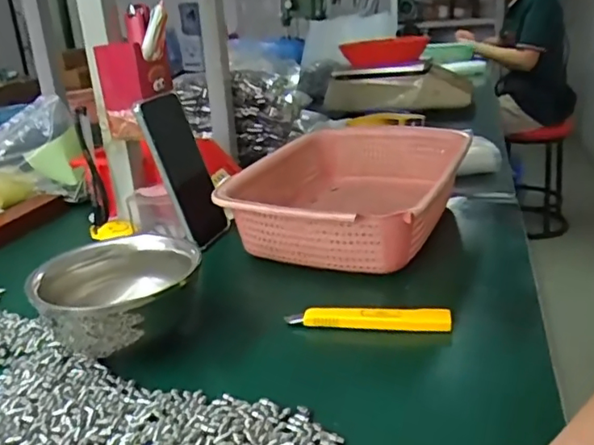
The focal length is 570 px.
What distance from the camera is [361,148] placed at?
0.744 meters

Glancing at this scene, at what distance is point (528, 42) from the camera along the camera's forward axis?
2.265 metres

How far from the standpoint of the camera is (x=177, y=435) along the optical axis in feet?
1.125

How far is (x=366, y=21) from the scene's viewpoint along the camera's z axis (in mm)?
1849

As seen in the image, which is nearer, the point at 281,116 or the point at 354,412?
the point at 354,412

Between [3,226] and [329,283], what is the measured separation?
445 mm

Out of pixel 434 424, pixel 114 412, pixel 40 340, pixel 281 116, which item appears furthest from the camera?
pixel 281 116

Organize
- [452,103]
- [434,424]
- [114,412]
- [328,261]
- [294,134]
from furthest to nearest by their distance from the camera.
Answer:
[452,103], [294,134], [328,261], [434,424], [114,412]

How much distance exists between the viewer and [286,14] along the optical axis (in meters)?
2.405

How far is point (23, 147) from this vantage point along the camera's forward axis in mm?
745

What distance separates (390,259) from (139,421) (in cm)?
25.5

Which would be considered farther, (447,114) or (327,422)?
(447,114)

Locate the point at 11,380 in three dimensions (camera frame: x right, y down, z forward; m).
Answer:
(-0.206, 0.114, 0.410)

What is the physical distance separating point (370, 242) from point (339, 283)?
0.056 m

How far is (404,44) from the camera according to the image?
1.310 meters

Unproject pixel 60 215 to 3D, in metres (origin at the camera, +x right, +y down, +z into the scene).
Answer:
(-0.320, -0.009, 0.766)

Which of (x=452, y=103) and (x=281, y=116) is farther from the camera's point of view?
(x=452, y=103)

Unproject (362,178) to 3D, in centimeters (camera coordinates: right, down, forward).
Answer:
(8.7, -5.8, 75.3)

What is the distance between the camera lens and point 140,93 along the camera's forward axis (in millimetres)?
582

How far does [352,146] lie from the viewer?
746 mm

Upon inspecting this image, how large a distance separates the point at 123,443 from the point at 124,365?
0.085m

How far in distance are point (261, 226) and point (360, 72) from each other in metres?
0.822

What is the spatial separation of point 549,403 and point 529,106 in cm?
250.6
